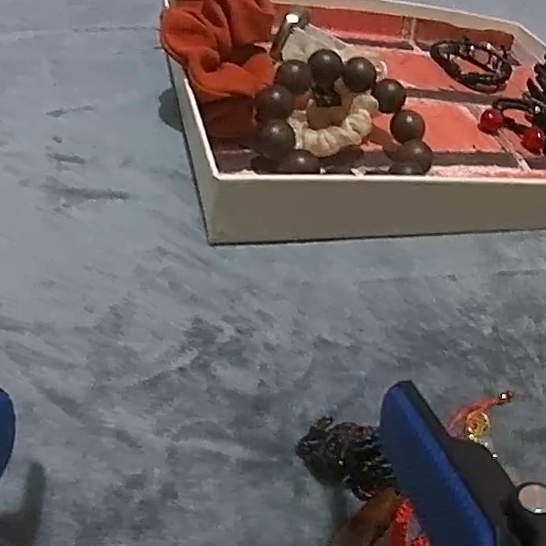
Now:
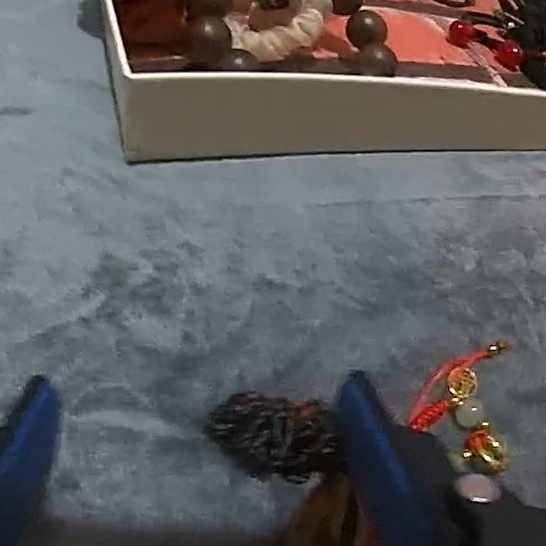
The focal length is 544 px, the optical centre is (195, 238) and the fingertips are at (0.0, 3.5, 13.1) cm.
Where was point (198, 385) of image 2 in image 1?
[271, 421]
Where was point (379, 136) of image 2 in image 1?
[415, 222]
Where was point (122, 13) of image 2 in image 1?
[204, 114]
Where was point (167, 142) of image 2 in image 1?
[246, 230]
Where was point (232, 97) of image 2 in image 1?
[298, 195]
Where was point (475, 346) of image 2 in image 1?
[489, 395]
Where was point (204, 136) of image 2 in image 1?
[275, 226]
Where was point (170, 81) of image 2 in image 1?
[250, 182]
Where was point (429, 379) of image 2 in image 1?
[451, 419]
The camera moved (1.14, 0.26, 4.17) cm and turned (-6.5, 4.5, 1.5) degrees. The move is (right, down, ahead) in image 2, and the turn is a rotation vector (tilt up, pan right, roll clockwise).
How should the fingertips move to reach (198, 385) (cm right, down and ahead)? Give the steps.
Same point in image 1: (271, 421)
Lens distortion: too large to triangulate
Depth by eye ≈ 13.2 cm
Right of the camera = (x − centre x) × depth ÷ focal length = (198 − 195) × 13.2 ÷ 544 = 0.1 cm
Down from the camera = (y − centre y) × depth ÷ focal length = (385 − 238) × 13.2 ÷ 544 = 3.6 cm
Offset = (right, down, depth) − fingertips = (0.1, 3.6, 13.2) − (0.0, 3.5, 13.1) = (0.1, 0.1, 0.1) cm
Between the fingers? yes
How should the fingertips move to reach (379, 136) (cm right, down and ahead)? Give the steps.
Same point in image 1: (415, 222)
Lens distortion: too large to triangulate
Depth by eye ≈ 19.1 cm
Right of the camera ≈ 6.8 cm
Down from the camera ≈ -3.8 cm
Offset = (right, down, depth) − fingertips = (6.8, -3.8, 19.1) − (0.0, 3.5, 13.1) = (6.8, -7.3, 6.0) cm
Between the fingers? no
